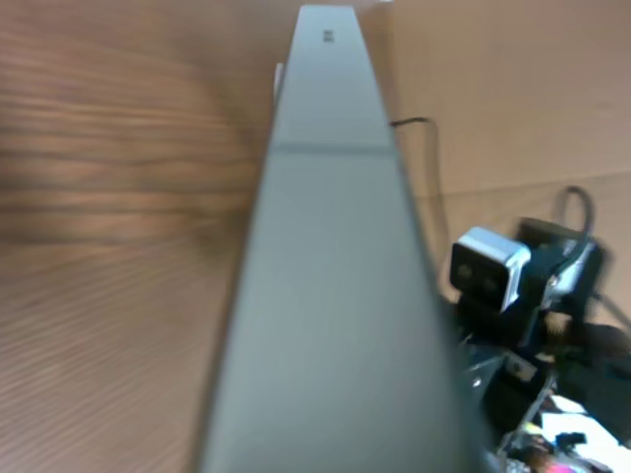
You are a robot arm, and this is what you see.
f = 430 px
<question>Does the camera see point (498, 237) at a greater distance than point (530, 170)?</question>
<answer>no</answer>
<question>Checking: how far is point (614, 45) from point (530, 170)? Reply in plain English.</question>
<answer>Best guess: 24.1 centimetres.</answer>
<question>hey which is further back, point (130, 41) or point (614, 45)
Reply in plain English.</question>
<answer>Point (614, 45).</answer>
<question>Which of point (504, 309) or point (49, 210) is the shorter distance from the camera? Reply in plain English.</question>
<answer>Point (49, 210) is nearer.</answer>
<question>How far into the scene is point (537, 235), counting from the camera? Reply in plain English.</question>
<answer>Point (537, 235) sits about 32.1 centimetres away.</answer>
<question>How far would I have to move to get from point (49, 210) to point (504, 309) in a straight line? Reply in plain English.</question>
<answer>That's roughly 27.7 centimetres.</answer>
